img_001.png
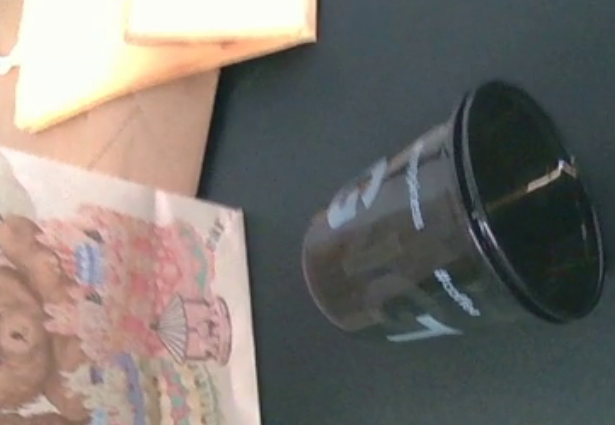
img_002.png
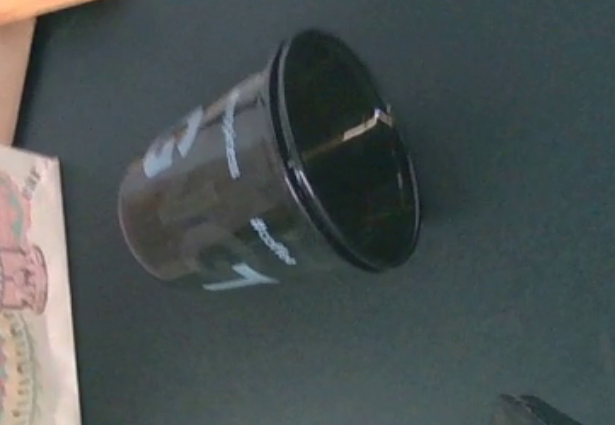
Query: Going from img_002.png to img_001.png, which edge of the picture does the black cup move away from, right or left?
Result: left
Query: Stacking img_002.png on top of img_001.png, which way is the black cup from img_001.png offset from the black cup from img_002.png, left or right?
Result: right
